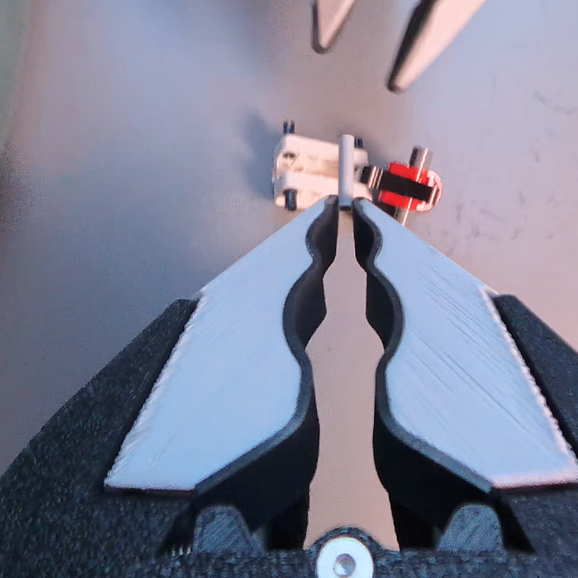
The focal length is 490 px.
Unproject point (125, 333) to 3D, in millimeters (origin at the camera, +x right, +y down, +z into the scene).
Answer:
(-55, 14, 183)

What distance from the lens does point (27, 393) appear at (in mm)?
175

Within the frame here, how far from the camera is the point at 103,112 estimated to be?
21.1 centimetres

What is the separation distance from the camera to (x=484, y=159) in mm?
220

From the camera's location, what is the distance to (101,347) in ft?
0.594

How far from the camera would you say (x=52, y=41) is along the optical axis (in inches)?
8.68

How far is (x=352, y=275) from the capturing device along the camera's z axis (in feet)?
0.645

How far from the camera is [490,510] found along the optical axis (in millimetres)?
60

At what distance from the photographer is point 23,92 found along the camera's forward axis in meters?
0.211

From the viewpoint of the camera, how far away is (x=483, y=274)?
0.201 m
